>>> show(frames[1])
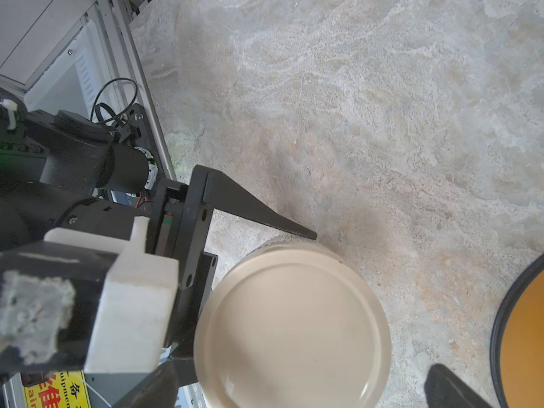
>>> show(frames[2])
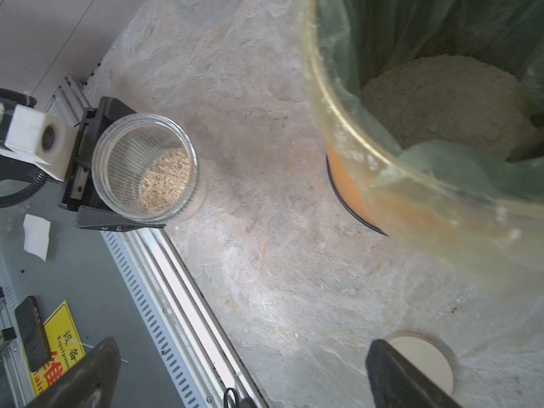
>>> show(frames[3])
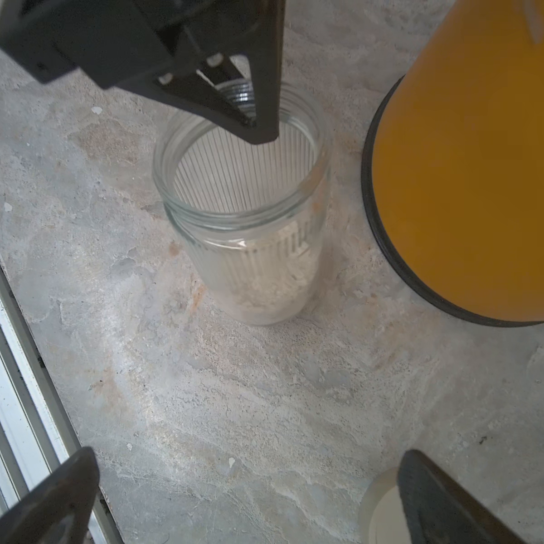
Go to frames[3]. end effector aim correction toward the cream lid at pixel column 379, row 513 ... right by 4 inches, down by 6 inches
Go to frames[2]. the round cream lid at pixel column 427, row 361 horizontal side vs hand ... right
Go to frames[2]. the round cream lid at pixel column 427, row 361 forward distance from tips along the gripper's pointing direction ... 5 inches
